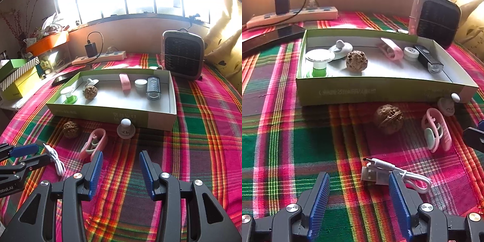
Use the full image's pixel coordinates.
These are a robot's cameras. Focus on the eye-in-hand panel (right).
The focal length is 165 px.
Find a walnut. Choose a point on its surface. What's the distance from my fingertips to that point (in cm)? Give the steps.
Where the fingertips would meet: at (358, 176), depth ≈ 13.1 cm
Walnut: at (388, 118), depth ≈ 14.4 cm
Ahead = object depth - fingertip depth = 14.4 - 13.1 = 1.3 cm
Right of the fingertips ≈ 2.7 cm
Down from the fingertips ≈ -4.8 cm
Distance = √(ahead² + right² + down²) = √(1.3² + 2.7² + (-4.8)²) = 5.7 cm
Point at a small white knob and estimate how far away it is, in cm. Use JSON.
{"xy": [447, 106], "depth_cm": 18.1}
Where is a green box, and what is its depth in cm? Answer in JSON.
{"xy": [380, 90], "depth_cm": 16.7}
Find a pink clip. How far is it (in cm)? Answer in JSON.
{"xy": [435, 129], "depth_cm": 15.0}
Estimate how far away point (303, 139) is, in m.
0.147
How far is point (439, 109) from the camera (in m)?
0.184
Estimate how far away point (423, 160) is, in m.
0.150
